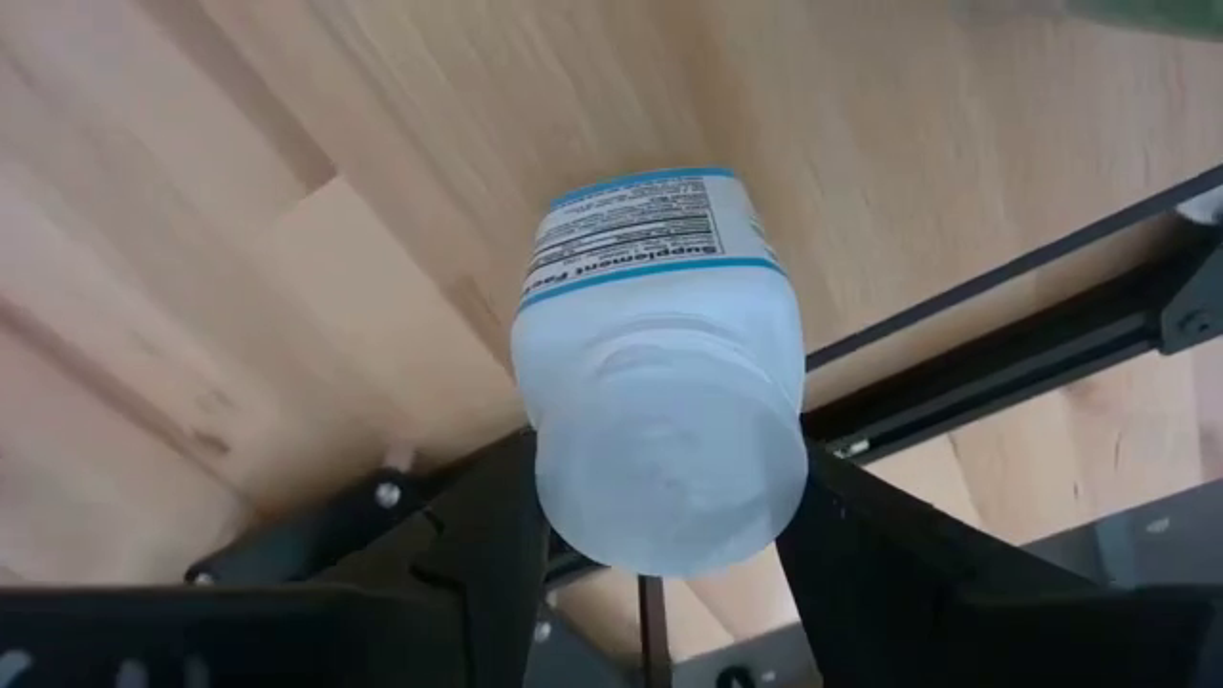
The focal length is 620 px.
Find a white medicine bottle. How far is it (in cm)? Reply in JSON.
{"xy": [660, 364], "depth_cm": 8.2}
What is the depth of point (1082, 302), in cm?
21.9
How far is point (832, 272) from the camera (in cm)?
17.5
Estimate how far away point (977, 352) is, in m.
0.231
